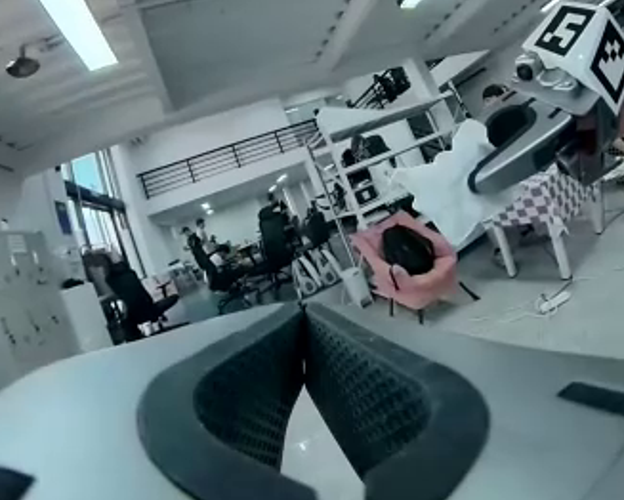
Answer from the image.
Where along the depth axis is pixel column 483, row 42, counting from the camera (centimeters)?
468.8cm
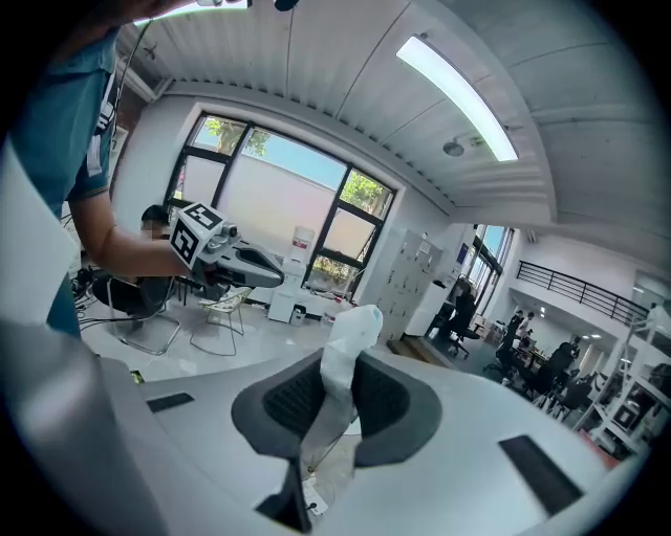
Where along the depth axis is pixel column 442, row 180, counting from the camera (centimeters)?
248.8cm
